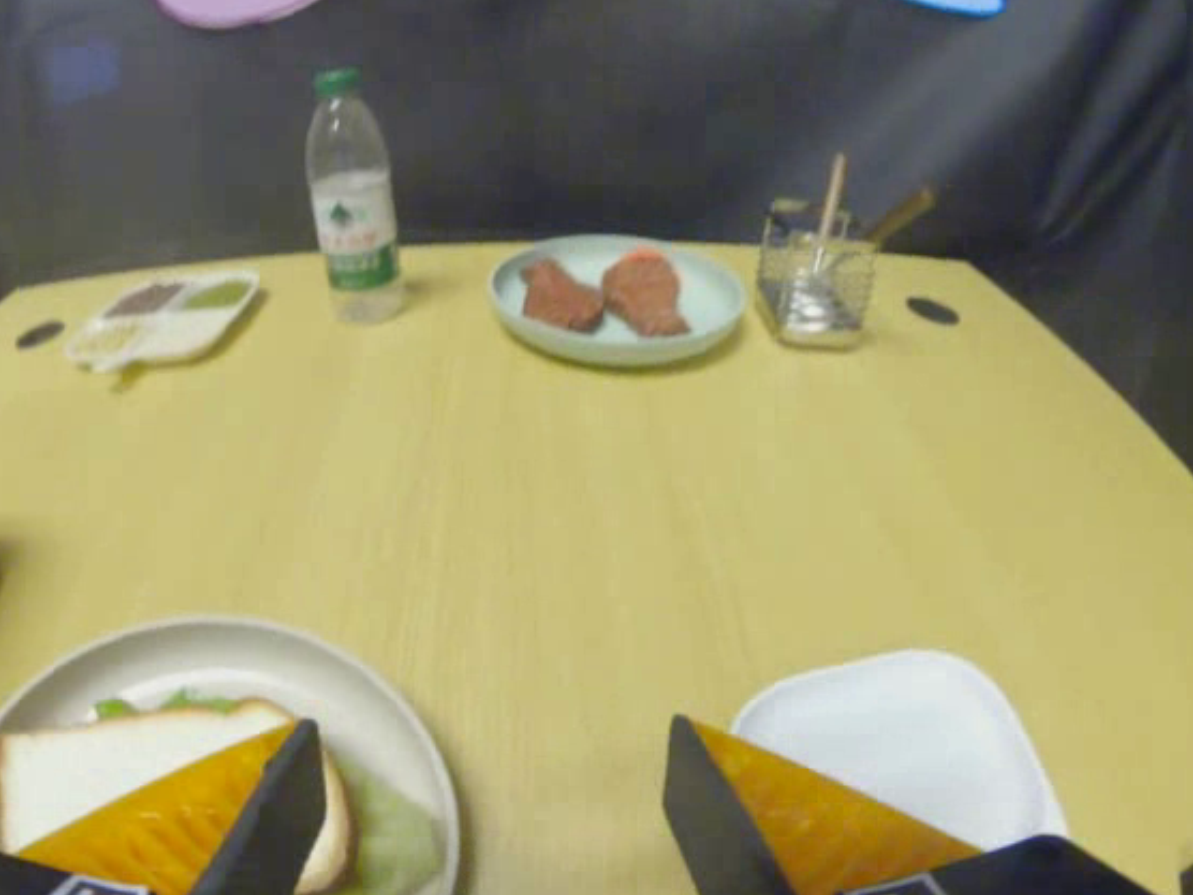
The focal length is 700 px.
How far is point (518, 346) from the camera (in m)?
0.537
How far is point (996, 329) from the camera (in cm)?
58.3
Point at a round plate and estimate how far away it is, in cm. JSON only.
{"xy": [715, 295], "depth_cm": 56.9}
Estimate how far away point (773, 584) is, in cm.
32.8
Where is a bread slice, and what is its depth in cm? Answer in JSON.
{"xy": [76, 767], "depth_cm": 20.6}
